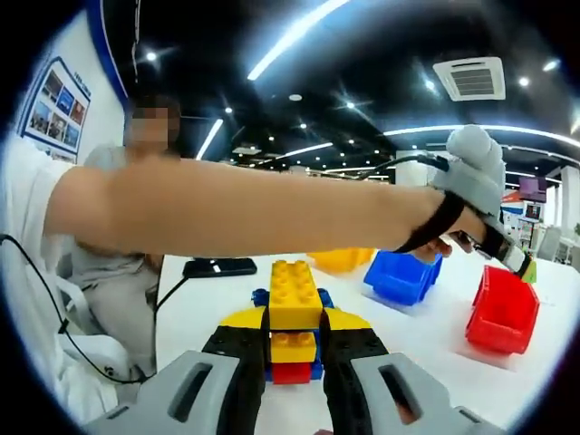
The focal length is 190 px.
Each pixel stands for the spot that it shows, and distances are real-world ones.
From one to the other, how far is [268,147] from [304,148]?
39.50 inches

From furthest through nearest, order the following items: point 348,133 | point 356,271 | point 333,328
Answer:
point 348,133, point 356,271, point 333,328

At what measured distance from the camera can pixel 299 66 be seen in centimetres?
206.9

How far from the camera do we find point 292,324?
3.90 inches

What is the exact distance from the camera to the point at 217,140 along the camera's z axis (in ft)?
15.501

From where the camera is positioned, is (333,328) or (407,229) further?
(407,229)

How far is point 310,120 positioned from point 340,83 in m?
1.427

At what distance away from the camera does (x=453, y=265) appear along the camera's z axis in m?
0.427

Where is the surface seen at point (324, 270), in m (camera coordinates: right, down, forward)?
(0.074, 0.124, 0.445)

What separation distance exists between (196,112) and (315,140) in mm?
3076

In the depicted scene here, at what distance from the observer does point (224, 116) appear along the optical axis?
3.602 metres

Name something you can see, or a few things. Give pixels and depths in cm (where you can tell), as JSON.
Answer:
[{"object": "red bin", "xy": [503, 313]}, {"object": "phone", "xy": [219, 266], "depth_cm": 40.0}]

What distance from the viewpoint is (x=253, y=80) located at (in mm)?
2140

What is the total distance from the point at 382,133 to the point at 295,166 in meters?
2.512

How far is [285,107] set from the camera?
129.45 inches

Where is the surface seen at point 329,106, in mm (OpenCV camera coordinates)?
(664, -2134, 3125)

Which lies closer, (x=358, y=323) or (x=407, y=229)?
(x=358, y=323)

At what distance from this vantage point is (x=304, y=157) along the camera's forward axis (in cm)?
508.8
